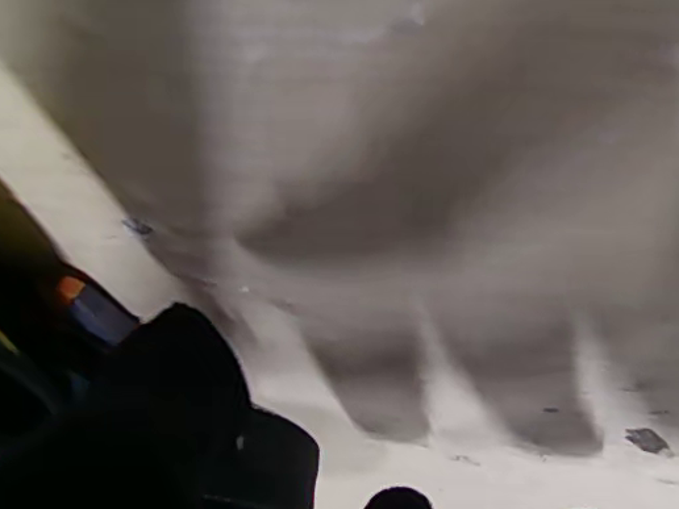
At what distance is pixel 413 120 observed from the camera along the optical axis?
0.303ft

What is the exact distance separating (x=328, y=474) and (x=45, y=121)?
0.151m

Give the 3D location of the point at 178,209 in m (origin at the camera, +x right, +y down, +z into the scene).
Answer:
(-0.026, -0.007, 0.121)

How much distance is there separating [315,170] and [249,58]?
0.065ft

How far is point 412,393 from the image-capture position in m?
0.161

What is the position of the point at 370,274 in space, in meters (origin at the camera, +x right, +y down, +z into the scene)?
(0.005, 0.004, 0.124)

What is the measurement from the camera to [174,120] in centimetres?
10.4

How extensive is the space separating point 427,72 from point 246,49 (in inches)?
0.85

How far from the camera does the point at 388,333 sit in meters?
0.140

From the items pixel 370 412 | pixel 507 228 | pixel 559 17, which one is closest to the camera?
pixel 559 17

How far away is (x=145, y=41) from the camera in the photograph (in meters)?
0.093

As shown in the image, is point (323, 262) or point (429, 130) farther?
point (323, 262)

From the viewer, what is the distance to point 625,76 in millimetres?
79

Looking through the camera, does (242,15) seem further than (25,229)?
No

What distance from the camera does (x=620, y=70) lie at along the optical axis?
0.078 meters

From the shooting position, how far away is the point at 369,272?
124 mm

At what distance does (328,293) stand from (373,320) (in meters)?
0.011

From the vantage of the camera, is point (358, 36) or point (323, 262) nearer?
point (358, 36)

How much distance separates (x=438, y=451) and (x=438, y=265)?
0.293 feet

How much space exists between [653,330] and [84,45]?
9.6 centimetres

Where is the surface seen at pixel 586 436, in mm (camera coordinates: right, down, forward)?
(57, 42, 160)

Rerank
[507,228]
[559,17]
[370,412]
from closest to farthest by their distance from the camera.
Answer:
[559,17] → [507,228] → [370,412]

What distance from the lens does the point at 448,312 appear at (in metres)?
0.128
